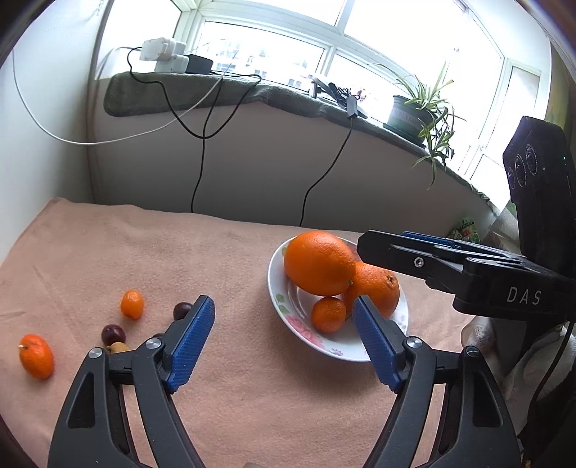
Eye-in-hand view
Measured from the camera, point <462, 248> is 8.0 cm away.
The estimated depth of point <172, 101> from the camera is 29.5 cm.
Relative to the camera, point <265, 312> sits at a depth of 21.9 cm.
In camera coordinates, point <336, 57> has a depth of 86.7 cm.
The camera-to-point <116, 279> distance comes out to 18.5 cm.
